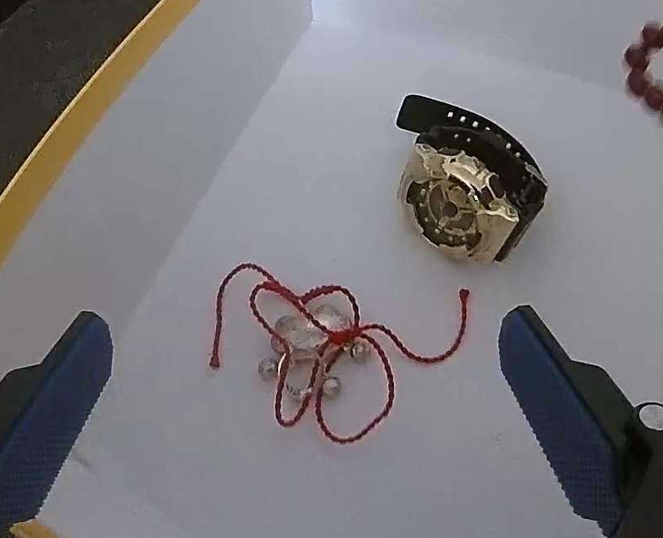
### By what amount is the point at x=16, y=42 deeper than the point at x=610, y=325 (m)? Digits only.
0.113

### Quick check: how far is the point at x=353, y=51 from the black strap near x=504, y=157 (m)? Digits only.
0.137

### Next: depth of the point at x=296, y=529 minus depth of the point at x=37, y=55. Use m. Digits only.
-0.136

